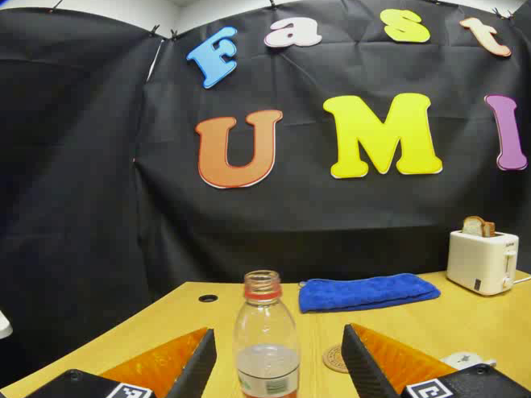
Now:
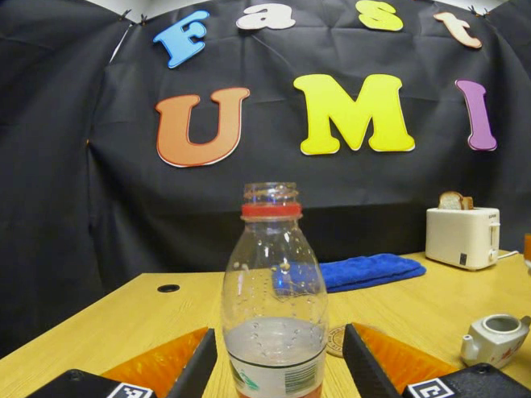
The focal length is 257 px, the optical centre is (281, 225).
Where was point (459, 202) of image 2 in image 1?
[481, 228]
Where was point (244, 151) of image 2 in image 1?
[279, 174]
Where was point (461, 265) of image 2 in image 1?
[475, 290]
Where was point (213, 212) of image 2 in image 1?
[250, 231]
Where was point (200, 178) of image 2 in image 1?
[239, 199]
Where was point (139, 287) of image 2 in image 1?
[182, 296]
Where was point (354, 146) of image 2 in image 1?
[382, 169]
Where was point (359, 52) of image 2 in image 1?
[387, 69]
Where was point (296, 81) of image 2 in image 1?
[326, 104]
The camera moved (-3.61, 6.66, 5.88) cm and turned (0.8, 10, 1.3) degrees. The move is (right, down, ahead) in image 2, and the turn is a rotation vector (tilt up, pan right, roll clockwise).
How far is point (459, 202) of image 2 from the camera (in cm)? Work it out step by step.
In image 1: (481, 228)
Lens distortion: too large to triangulate
Depth by eye ≈ 53.0 cm
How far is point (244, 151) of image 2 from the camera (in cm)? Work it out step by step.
In image 1: (279, 174)
Lens distortion: too large to triangulate
Depth by eye ≈ 62.7 cm
